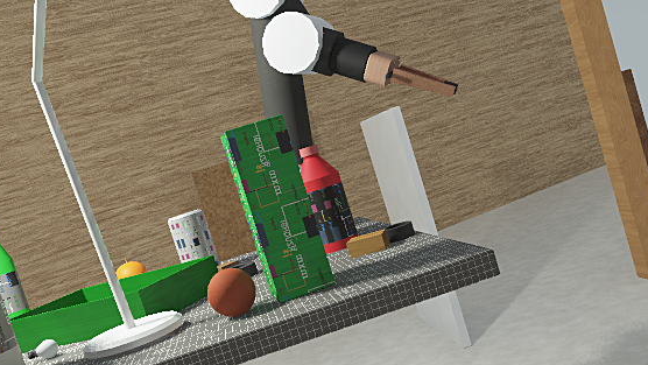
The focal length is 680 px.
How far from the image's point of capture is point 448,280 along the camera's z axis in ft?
2.390

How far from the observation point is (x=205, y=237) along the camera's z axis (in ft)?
4.045

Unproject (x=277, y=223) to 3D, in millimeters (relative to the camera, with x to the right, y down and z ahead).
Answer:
(-53, 47, 790)

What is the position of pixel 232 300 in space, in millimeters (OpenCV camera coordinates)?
(-104, 133, 768)

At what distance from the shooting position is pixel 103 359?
0.776 meters

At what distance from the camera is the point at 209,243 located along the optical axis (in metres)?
1.237

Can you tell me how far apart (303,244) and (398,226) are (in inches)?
8.94

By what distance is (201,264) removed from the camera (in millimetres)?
1025

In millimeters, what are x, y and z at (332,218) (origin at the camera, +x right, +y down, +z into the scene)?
(13, 56, 1061)

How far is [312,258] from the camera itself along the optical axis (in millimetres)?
798

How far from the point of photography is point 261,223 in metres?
0.786

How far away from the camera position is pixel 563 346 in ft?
7.054

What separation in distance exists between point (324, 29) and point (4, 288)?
77.5 cm

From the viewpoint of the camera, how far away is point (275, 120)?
793 millimetres
